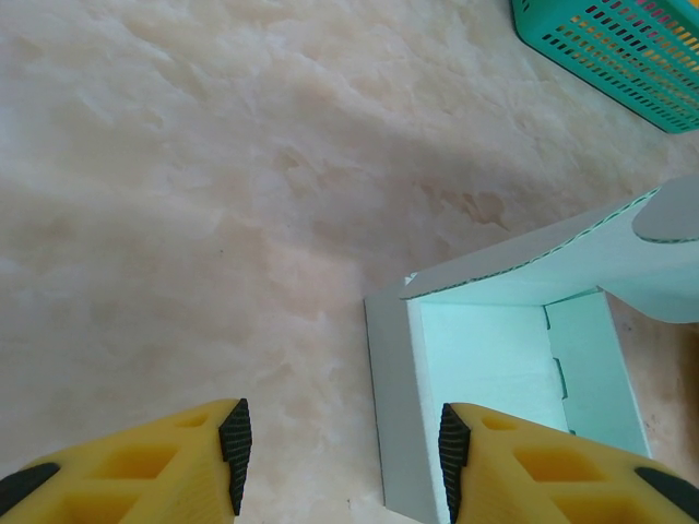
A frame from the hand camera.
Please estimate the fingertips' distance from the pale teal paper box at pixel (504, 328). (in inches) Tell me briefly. Around 8.0 inches, I'd say.
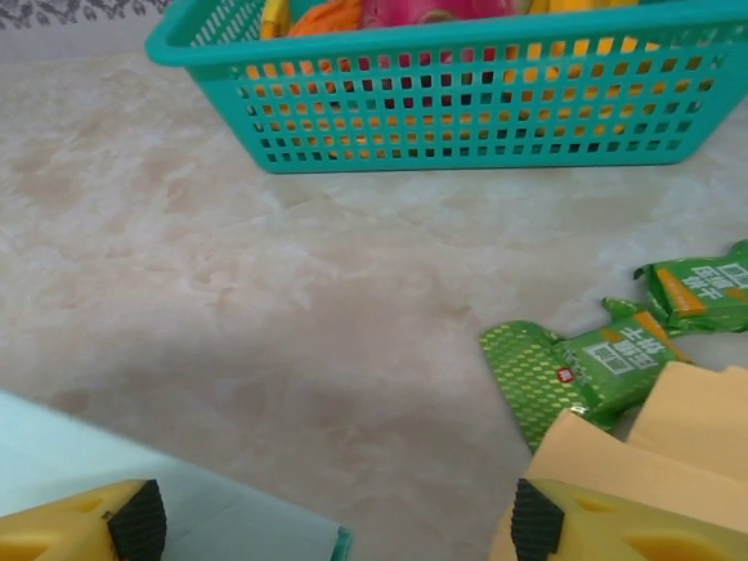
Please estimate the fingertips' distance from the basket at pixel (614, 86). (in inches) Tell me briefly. Around 10.7 inches, I'd say.
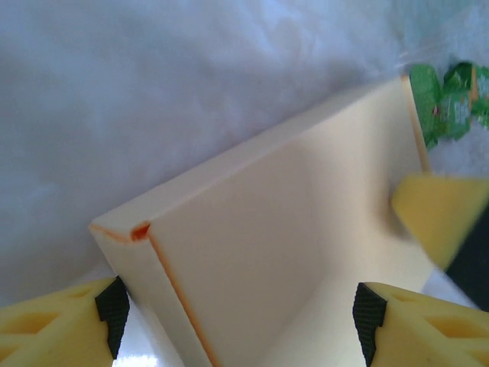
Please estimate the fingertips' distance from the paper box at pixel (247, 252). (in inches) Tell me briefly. Around 0.6 inches, I'd say.
